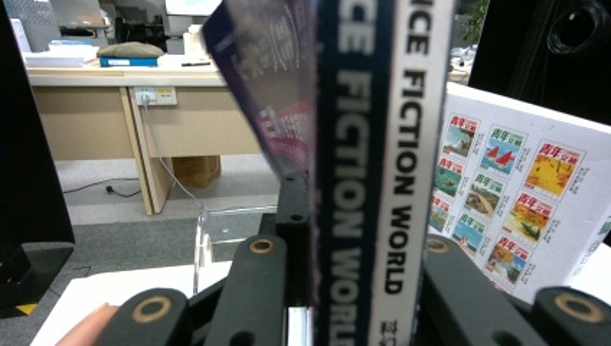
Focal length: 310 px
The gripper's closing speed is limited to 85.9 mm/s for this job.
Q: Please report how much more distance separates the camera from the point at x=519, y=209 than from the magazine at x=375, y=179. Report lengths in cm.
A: 16.8
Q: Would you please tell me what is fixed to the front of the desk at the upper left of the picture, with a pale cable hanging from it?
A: It is a power outlet with a plug in it.
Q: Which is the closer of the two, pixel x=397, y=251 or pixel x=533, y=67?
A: pixel x=397, y=251
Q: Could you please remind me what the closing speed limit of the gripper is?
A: 85.9 mm/s
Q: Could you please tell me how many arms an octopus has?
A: An octopus has eight arms.
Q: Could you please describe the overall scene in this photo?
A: The view looks out past a black gripper in an office, with printed books or magazines standing upright close to the camera. Behind them are a pale wooden desk with items on top and a grey floor. Part of a fingertip is also visible at the lower left.
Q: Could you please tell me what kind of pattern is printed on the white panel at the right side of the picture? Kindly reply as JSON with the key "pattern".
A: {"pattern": "rows of small colourful cover-like pictures"}
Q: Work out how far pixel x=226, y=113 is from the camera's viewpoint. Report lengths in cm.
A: 150.1
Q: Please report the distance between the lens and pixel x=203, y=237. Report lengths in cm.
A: 28.4
